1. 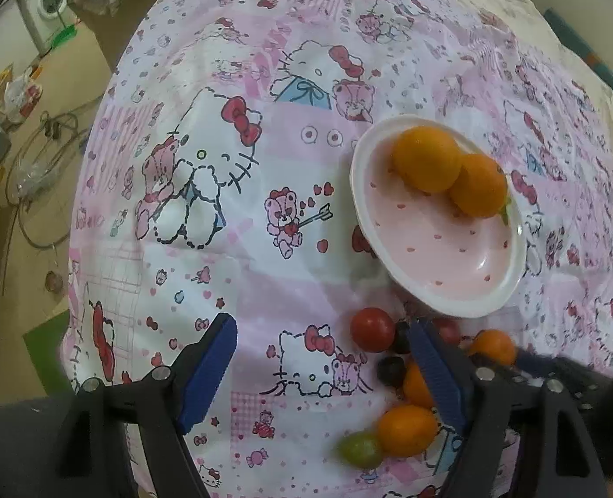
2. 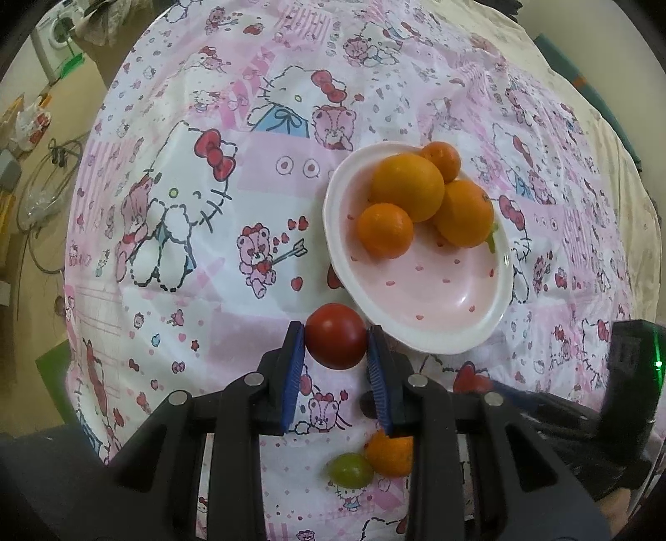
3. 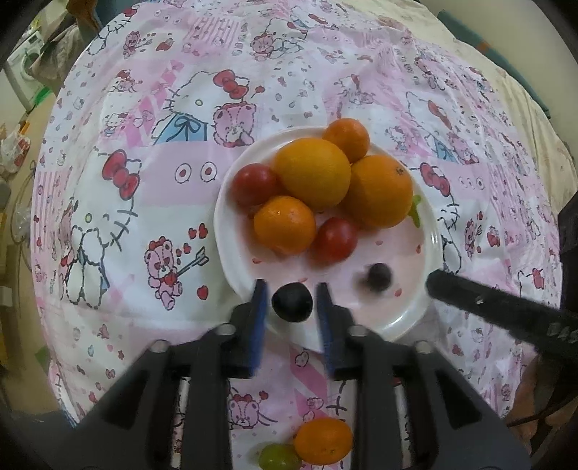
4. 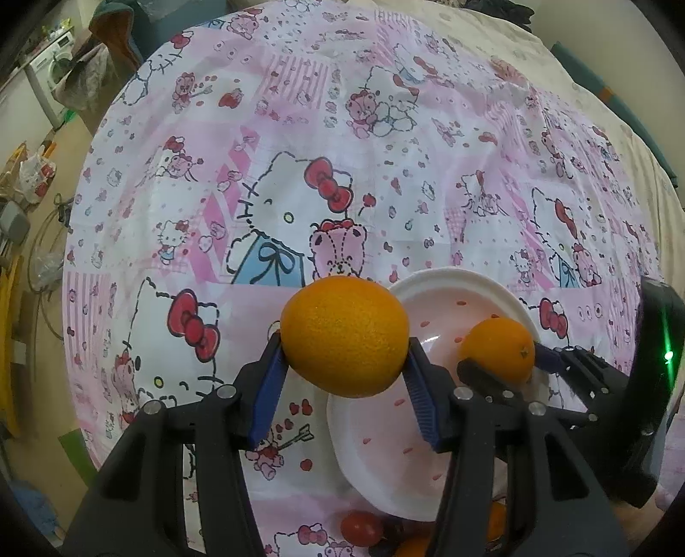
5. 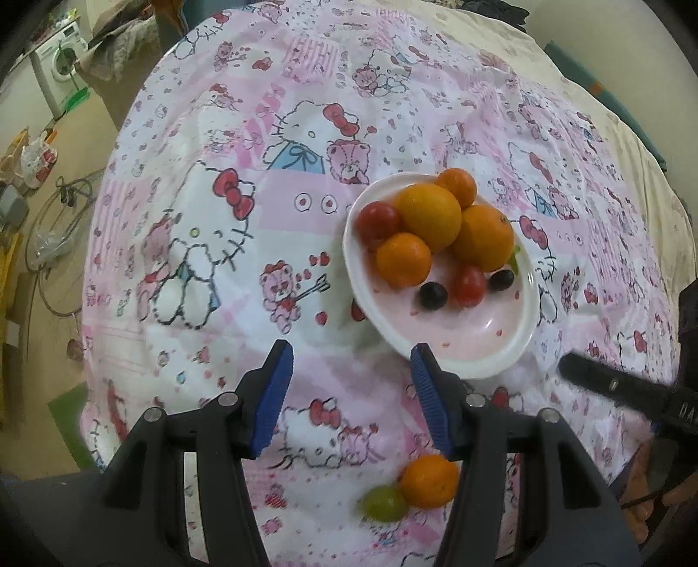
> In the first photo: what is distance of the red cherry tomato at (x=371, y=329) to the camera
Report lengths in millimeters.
173
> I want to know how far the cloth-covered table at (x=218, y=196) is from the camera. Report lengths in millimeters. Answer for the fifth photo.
187
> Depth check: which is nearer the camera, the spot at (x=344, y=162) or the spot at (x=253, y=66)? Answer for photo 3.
spot at (x=344, y=162)
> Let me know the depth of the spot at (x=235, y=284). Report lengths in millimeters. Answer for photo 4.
173
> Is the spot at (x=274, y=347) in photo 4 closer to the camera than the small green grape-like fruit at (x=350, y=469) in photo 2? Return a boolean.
true
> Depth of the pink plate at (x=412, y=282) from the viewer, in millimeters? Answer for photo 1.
181
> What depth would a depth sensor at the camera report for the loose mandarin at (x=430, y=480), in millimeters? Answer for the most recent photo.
138
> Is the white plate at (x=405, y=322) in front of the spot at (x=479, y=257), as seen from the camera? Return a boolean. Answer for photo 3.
true
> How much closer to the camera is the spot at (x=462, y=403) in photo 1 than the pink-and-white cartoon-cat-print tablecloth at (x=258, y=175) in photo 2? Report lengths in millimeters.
130
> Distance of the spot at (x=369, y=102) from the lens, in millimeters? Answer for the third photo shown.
246
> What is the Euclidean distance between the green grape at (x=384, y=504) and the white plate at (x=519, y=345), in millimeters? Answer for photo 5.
167
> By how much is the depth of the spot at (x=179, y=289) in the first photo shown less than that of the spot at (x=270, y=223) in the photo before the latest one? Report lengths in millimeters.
35
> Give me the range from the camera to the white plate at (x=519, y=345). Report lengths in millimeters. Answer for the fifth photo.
195
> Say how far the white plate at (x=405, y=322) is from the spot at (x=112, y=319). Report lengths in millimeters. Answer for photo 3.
217
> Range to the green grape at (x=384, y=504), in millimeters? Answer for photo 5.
131
